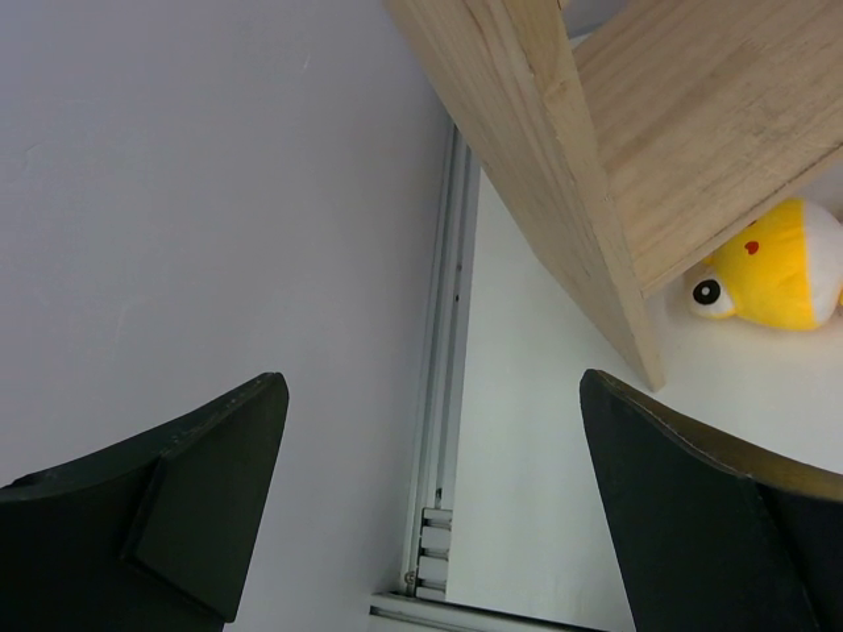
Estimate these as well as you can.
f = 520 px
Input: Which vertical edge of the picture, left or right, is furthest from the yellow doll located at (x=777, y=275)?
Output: left
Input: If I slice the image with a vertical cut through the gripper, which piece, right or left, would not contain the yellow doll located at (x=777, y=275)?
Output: left
